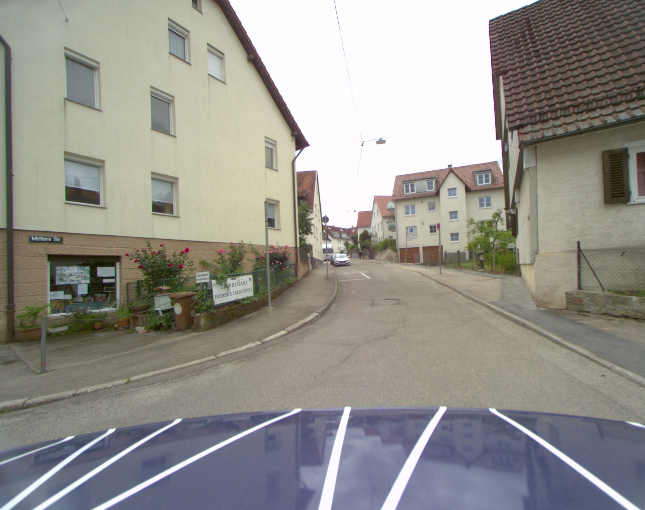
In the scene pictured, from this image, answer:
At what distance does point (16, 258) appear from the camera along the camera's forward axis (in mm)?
7984

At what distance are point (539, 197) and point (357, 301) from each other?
246 inches

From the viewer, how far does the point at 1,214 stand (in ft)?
25.7

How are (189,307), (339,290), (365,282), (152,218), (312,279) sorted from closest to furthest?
(189,307) → (152,218) → (339,290) → (365,282) → (312,279)

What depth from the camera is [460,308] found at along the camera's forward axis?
755 centimetres

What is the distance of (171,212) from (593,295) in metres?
12.7

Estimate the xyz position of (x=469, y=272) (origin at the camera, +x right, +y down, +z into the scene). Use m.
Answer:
(8.42, 1.02, 15.35)

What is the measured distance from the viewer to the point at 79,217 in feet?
29.2

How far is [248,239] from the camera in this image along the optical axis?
13.1m

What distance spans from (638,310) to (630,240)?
63.6 inches

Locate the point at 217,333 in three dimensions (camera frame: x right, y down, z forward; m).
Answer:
(-2.43, 1.86, 6.88)

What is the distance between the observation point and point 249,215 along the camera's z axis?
13.3 meters

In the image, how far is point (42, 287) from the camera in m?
8.25

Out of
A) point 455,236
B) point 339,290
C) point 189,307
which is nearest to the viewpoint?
point 189,307

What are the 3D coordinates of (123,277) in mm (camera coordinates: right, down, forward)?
(-6245, 752, 9597)

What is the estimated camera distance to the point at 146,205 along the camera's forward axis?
1022cm

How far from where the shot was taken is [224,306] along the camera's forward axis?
7.32 meters

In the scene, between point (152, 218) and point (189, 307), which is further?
point (152, 218)

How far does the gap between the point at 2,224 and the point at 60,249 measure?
1173mm

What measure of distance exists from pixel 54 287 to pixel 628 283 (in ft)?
45.7

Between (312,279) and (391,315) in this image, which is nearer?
(391,315)

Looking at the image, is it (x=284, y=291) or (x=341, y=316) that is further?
(x=284, y=291)

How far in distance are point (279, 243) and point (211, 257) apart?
11.7 feet
